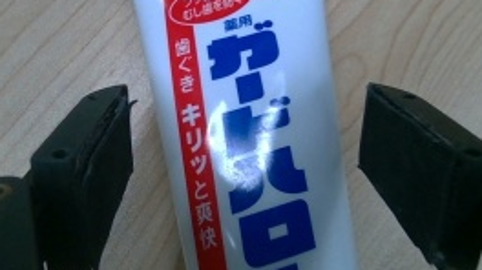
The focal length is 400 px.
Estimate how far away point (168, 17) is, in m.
0.112
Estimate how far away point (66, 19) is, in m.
0.128
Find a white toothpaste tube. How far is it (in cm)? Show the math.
Pixel: (230, 13)
Edges: (165, 148), (337, 128)
Apparent size = √((337 - 165)² + (148 - 128)²) = 173 px
Actual size ≈ 4.6 cm
Distance = focal length · actual size / apparent size = 400 · 4.6 / 173 = 10.6 cm
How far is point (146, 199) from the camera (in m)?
0.122
